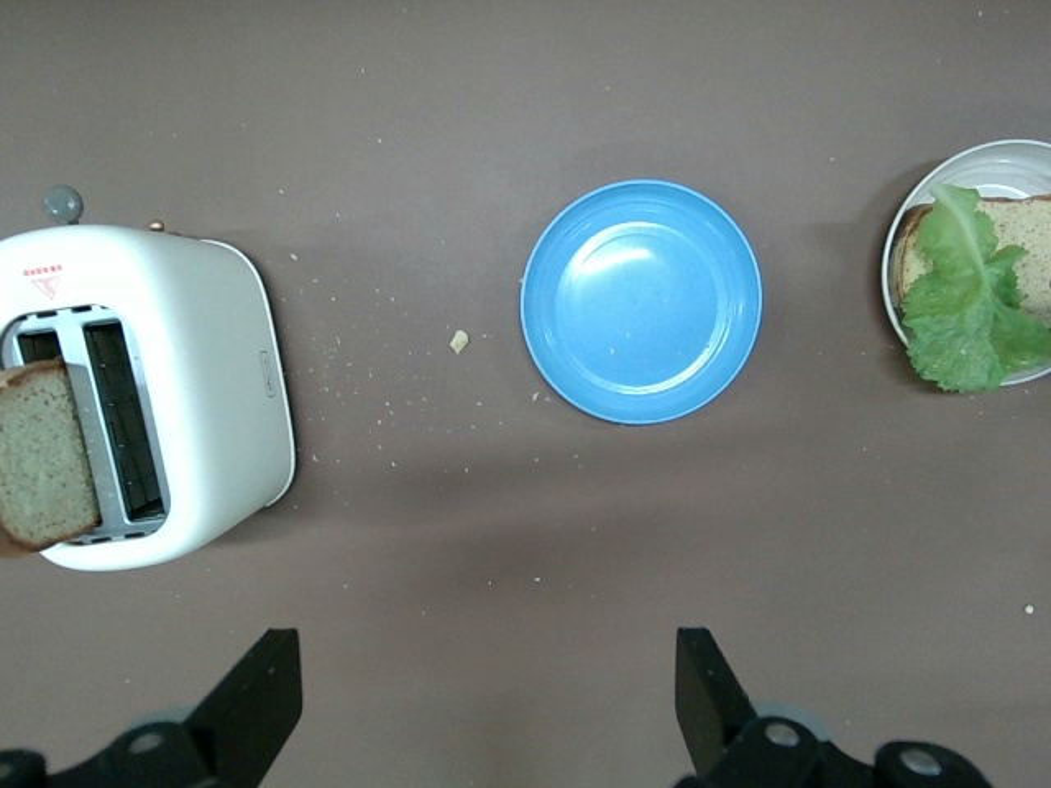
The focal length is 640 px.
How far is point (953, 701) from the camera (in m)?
0.596
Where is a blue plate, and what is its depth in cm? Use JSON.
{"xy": [641, 286], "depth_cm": 53.6}
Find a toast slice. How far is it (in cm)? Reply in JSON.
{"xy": [50, 504], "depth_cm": 37.6}
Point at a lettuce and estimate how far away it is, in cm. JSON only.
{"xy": [972, 337], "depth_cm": 50.6}
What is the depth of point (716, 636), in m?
0.588
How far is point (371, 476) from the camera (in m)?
0.567
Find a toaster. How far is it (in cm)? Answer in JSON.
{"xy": [158, 320], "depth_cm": 39.2}
